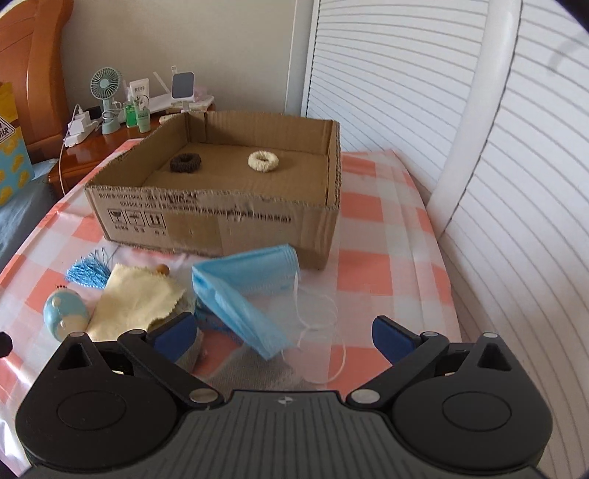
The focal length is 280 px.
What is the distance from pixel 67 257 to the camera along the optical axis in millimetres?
249

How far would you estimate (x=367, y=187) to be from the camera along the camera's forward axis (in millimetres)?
373

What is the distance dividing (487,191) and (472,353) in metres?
0.280

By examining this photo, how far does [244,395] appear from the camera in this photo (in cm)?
6.1

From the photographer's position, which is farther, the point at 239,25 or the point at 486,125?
the point at 239,25

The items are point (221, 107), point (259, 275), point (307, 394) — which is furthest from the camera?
point (221, 107)

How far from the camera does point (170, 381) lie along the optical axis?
0.065 meters

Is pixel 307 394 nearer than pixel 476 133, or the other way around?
pixel 307 394

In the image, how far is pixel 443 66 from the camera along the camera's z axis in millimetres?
300

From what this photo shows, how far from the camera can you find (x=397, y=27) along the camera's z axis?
0.361 meters

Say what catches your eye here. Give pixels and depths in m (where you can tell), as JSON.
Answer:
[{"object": "yellow cloth", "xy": [136, 301], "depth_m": 0.198}, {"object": "checked tablecloth", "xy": [368, 265], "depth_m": 0.268}, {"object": "brown hair ring", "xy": [184, 163]}, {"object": "blue face mask", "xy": [239, 294]}, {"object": "blue toy", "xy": [66, 313], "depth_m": 0.162}, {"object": "cardboard box", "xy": [220, 228], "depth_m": 0.231}]

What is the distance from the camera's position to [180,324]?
12.2 cm

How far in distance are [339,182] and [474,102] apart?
0.713ft

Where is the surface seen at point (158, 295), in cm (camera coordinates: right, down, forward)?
(-10.3, 3.5, 20.2)

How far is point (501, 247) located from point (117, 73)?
936 mm

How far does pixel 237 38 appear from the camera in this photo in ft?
2.326

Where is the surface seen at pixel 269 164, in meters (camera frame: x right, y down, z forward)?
(-0.023, -0.117, 0.352)

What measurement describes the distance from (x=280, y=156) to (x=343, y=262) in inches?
8.24
